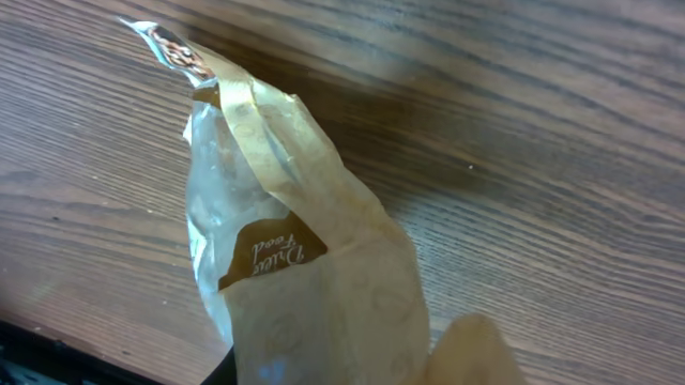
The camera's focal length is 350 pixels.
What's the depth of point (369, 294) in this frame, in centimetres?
6.8cm, roughly.
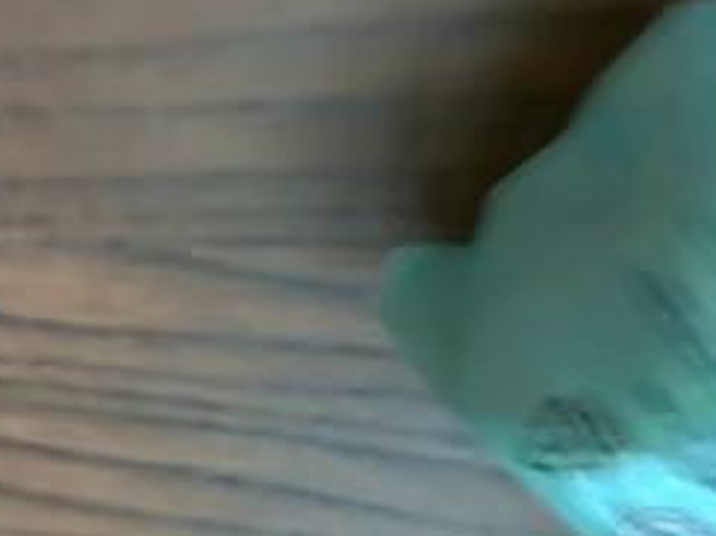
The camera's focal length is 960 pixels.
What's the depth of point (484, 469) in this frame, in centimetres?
13.1cm, roughly.
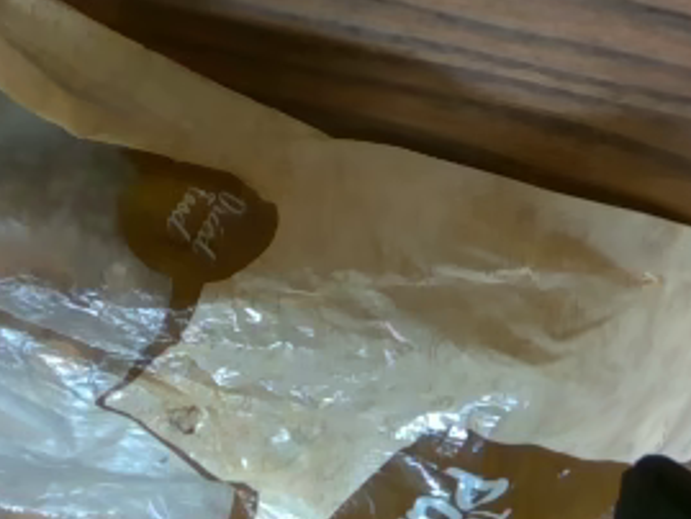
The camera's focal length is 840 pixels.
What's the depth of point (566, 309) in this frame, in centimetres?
12.8cm, roughly.
